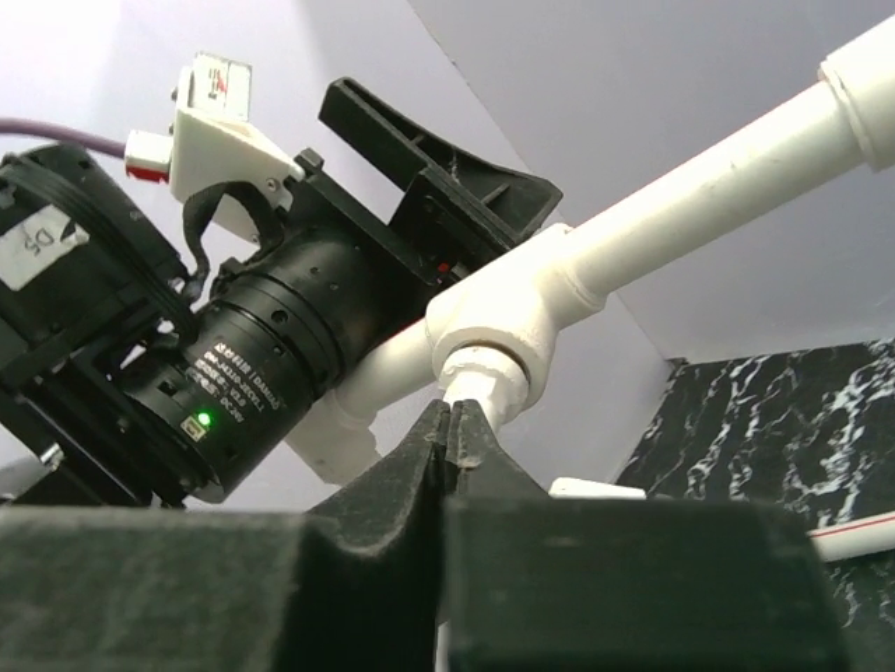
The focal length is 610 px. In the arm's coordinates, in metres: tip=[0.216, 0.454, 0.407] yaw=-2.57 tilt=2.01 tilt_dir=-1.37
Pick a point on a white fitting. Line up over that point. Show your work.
White fitting: at (483, 377)
Where the gripper would land: below the picture
Offset right in the picture: about 0.006 m
Offset up in the picture: about 0.031 m
Picture right, in the arm's axes = (cos(yaw), sin(yaw)) = (cos(-2.57), sin(-2.57)) = (-0.841, -0.541)
Picture up, in the arm's axes = (-sin(yaw), cos(yaw)) = (0.541, -0.841)
Move = offset right * picture right + offset up * picture up = 0.006 * (-0.841, -0.541) + 0.031 * (0.541, -0.841) = (0.012, -0.029) m
New position = tip + move = (0.216, 0.454) + (0.012, -0.029) = (0.228, 0.425) m
Length of the move = sqrt(0.012^2 + (-0.029)^2) = 0.031 m
Already lined up (within 0.02 m)? 0.031 >= 0.02, so no
